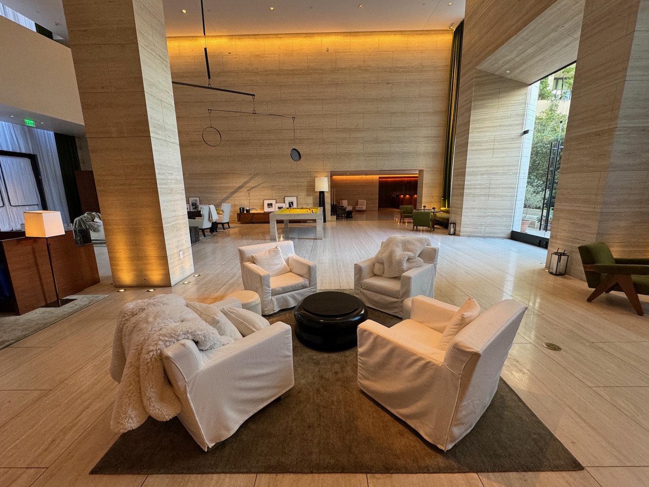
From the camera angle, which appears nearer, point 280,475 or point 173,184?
point 280,475

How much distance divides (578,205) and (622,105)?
4.80ft

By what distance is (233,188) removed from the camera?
37.0ft

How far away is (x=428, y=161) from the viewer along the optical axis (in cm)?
1088

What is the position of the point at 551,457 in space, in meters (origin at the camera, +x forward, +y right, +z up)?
(1.50, 1.31, -1.23)

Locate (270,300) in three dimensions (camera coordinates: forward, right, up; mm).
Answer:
(3047, -639, -665)

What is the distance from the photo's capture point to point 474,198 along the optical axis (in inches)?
306

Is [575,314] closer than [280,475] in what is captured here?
No

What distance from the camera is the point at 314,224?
32.9ft

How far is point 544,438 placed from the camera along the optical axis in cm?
162

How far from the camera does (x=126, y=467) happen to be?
1480mm

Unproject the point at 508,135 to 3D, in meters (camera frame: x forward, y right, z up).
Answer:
(7.37, 5.19, 3.07)

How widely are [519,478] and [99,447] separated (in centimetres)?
246

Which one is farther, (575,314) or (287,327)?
(575,314)

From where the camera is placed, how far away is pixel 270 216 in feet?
24.0

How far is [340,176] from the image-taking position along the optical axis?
53.1ft

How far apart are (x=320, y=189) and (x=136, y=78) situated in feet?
24.7

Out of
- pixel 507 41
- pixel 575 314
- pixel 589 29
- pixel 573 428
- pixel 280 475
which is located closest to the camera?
pixel 280 475

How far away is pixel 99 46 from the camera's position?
3682mm

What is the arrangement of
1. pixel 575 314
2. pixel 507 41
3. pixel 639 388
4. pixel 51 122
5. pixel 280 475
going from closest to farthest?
pixel 280 475 < pixel 639 388 < pixel 575 314 < pixel 507 41 < pixel 51 122

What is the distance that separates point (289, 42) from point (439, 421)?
12632mm

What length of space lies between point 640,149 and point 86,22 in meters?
8.05

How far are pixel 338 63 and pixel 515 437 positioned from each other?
12.0m
